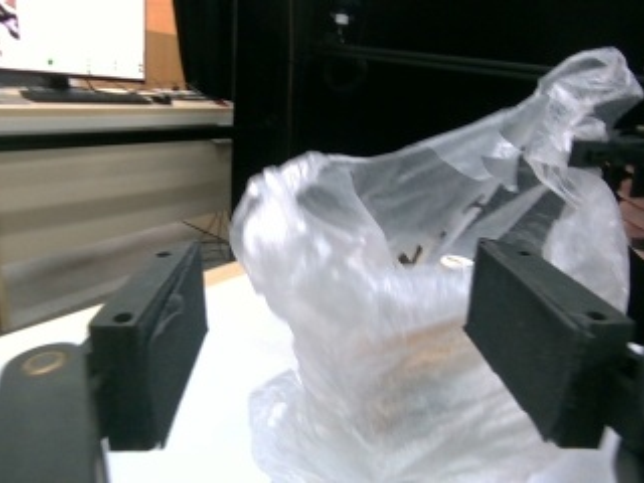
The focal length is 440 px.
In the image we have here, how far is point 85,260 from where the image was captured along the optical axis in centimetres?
193.3

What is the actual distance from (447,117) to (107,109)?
3.824ft

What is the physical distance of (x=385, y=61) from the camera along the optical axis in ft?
5.274

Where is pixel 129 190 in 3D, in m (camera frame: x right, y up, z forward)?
(-0.768, 0.205, 1.696)

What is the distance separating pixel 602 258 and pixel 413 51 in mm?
1433

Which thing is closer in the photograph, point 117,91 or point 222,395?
point 222,395

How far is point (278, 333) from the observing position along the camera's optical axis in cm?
50.3

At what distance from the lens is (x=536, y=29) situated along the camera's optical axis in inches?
51.74

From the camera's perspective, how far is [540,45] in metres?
1.318

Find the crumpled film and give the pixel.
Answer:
(343,272)

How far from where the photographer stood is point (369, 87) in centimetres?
167.3

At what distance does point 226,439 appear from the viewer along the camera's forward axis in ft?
1.167

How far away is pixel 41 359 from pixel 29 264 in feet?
7.001

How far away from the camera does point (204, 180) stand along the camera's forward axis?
200.2 centimetres

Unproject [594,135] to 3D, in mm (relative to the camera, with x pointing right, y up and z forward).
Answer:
(223, 87, 371)

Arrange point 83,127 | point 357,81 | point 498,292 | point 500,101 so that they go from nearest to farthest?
point 498,292 → point 83,127 → point 500,101 → point 357,81

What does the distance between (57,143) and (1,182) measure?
1.537 ft

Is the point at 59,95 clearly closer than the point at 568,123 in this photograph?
No
